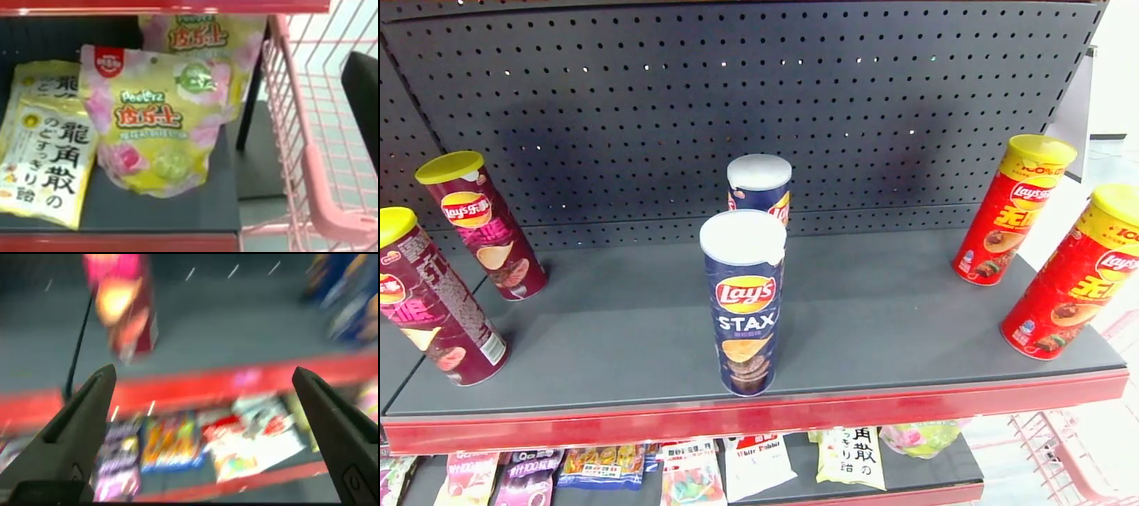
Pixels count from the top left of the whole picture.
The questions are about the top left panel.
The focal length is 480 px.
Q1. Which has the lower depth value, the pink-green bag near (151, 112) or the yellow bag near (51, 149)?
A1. pink-green bag

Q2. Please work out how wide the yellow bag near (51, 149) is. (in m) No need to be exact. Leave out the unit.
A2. 0.12

